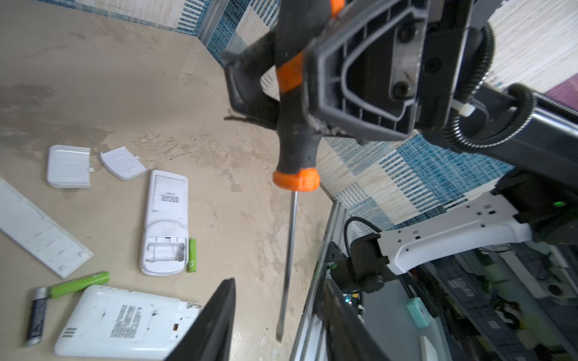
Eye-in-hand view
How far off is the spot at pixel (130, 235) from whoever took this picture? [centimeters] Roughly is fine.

26 cm

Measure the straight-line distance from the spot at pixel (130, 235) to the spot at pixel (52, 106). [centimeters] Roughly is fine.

21 cm

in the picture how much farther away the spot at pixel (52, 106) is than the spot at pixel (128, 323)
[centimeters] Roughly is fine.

7 cm

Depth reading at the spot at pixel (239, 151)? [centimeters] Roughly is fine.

51 cm

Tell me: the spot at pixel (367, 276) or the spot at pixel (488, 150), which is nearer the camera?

the spot at pixel (488, 150)

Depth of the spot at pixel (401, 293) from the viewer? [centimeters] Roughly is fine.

67 cm

